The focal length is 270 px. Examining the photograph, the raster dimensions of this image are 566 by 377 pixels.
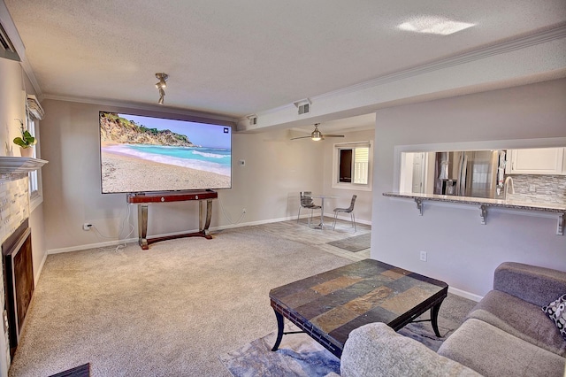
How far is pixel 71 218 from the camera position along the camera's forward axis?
13.9 feet

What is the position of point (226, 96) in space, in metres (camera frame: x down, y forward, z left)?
(-1.34, 3.99, 0.82)

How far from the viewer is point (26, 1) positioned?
1707 millimetres

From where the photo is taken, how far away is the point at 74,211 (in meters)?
4.27

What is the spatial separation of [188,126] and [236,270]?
9.14 feet

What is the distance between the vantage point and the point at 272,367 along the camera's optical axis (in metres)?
1.86

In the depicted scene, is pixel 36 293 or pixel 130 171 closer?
pixel 36 293

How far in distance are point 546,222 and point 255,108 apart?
13.0 ft

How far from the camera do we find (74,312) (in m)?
2.52

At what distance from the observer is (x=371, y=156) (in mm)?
6699

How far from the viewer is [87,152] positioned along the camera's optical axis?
171 inches

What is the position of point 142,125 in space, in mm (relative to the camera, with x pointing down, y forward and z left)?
(-1032, 4449, 2288)

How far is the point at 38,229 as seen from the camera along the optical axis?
11.5ft

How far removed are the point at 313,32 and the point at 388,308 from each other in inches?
79.3

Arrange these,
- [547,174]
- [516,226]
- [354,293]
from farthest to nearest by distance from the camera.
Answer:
[547,174] > [516,226] > [354,293]

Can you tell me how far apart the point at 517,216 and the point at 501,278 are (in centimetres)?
77

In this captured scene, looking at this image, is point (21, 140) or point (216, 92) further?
point (216, 92)

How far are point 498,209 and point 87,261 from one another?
5.02 metres

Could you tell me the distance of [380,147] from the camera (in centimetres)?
357

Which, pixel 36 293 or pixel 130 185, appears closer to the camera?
pixel 36 293

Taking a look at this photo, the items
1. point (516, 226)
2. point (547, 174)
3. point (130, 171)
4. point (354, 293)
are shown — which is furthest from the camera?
point (130, 171)

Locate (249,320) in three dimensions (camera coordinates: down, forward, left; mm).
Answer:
(1179, 2430, 296)

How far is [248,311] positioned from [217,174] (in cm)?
325
